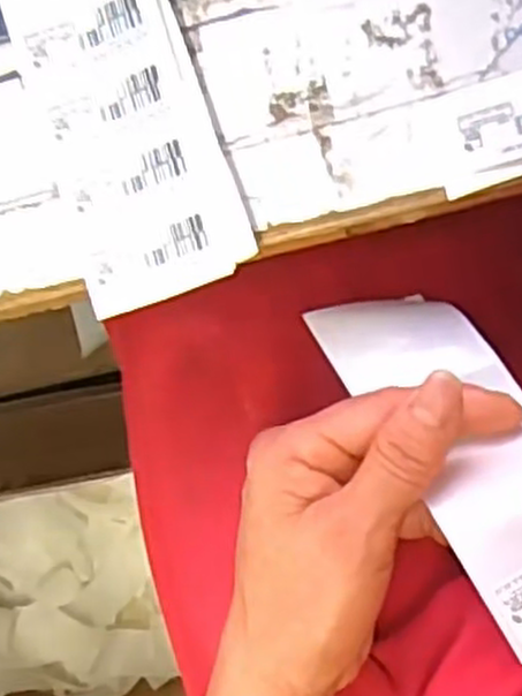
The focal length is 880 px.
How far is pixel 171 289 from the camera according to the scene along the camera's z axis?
0.300m

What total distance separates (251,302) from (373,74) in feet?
0.381

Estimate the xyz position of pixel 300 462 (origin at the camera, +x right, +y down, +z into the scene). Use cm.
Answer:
(1.3, 3.8, 28.7)

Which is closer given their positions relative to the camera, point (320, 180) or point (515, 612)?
point (515, 612)

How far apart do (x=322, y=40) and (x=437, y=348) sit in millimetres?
114

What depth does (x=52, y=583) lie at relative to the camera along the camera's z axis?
105.3 centimetres

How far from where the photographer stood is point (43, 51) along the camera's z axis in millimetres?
309

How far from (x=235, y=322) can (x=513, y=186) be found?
13.3cm

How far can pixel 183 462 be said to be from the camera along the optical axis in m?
0.383

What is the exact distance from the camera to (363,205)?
0.973 ft

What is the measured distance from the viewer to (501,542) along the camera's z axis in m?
0.265

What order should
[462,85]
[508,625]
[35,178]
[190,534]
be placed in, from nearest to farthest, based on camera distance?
1. [508,625]
2. [462,85]
3. [35,178]
4. [190,534]

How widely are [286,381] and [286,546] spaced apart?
0.344 feet

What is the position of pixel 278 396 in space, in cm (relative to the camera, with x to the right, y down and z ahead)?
(0.7, 2.1, 36.5)

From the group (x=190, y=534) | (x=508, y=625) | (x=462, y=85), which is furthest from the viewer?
(x=190, y=534)

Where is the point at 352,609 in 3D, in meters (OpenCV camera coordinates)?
(0.028, 0.080, 0.266)

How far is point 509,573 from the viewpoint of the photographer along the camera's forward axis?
0.261m

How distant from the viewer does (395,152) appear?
294 mm

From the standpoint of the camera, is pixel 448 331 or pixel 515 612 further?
pixel 448 331

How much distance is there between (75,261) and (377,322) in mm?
110

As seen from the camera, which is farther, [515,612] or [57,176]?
[57,176]

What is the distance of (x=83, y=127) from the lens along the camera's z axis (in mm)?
306

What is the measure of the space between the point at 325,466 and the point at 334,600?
0.146 feet
